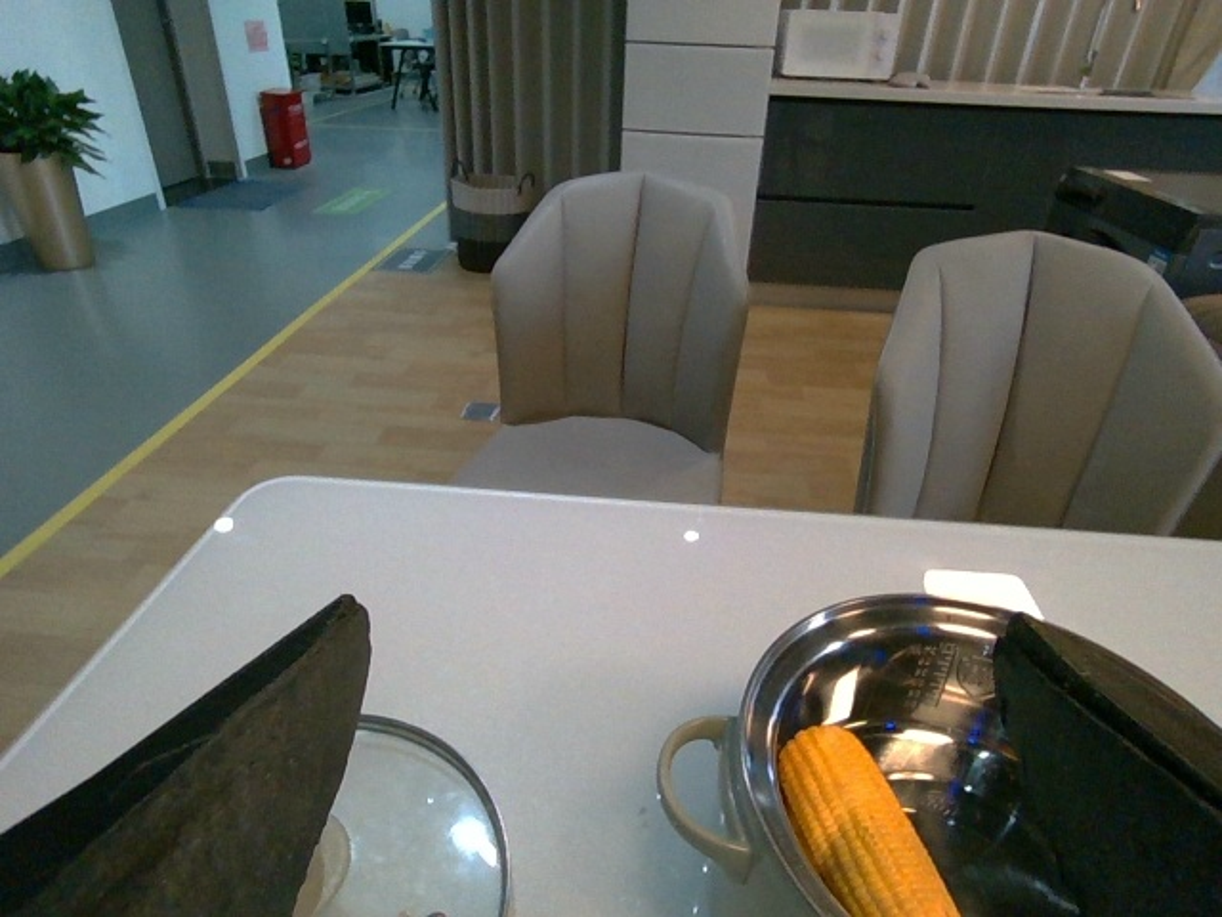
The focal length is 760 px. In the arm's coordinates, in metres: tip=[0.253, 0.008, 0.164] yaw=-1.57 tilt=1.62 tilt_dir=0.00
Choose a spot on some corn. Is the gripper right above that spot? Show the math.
Corn: pixel (860, 833)
Where the gripper would land: below the picture
Error right in the picture ≈ 0.111 m
Error up in the picture ≈ 0.146 m
Picture right, in the arm's axes = (cos(yaw), sin(yaw)) = (cos(-1.57), sin(-1.57)) = (0.001, -1.000)
Picture up, in the arm's axes = (-sin(yaw), cos(yaw)) = (1.000, 0.001)
Move = error right × picture right + error up × picture up = 0.111 × (0.001, -1.000) + 0.146 × (1.000, 0.001) = (0.146, -0.111) m
Target = tip + move = (0.253, 0.008) + (0.146, -0.111) = (0.399, -0.103) m
Distance to move = √(0.146² + (-0.111)²) = 0.183 m
Lined up (within 0.02 m)? 0.183 ≥ 0.02, so no
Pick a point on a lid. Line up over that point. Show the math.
Lid: pixel (411, 820)
Where the gripper would land: below the picture
Error right in the picture ≈ -0.116 m
Error up in the picture ≈ 0.227 m
Picture right, in the arm's axes = (cos(yaw), sin(yaw)) = (cos(-1.57), sin(-1.57)) = (0.001, -1.000)
Picture up, in the arm's axes = (-sin(yaw), cos(yaw)) = (1.000, 0.001)
Move = error right × picture right + error up × picture up = -0.116 × (0.001, -1.000) + 0.227 × (1.000, 0.001) = (0.227, 0.116) m
Target = tip + move = (0.253, 0.008) + (0.227, 0.116) = (0.480, 0.124) m
Distance to move = √(0.227² + 0.116²) = 0.255 m
Lined up before moving (within 0.02 m)? 0.255 ≥ 0.02, so no
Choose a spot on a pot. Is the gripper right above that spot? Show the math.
Pot: pixel (766, 719)
Where the gripper would land: below the picture
Error right in the picture ≈ 0.076 m
Error up in the picture ≈ 0.195 m
Picture right, in the arm's axes = (cos(yaw), sin(yaw)) = (cos(-1.57), sin(-1.57)) = (0.001, -1.000)
Picture up, in the arm's axes = (-sin(yaw), cos(yaw)) = (1.000, 0.001)
Move = error right × picture right + error up × picture up = 0.076 × (0.001, -1.000) + 0.195 × (1.000, 0.001) = (0.195, -0.076) m
Target = tip + move = (0.253, 0.008) + (0.195, -0.076) = (0.448, -0.068) m
Distance to move = √(0.195² + (-0.076)²) = 0.209 m
Lined up (within 0.02 m)? 0.209 ≥ 0.02, so no
